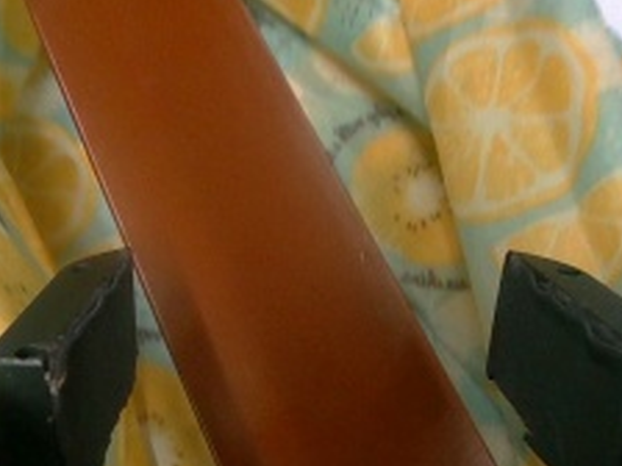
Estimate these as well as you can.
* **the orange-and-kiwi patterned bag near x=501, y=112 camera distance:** 14.7 centimeters
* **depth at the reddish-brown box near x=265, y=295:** 12.2 centimeters
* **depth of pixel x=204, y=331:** 10.9 centimeters
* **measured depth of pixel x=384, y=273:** 11.8 centimeters
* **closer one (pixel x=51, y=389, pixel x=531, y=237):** pixel x=51, y=389
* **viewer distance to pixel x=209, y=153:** 13.2 centimeters
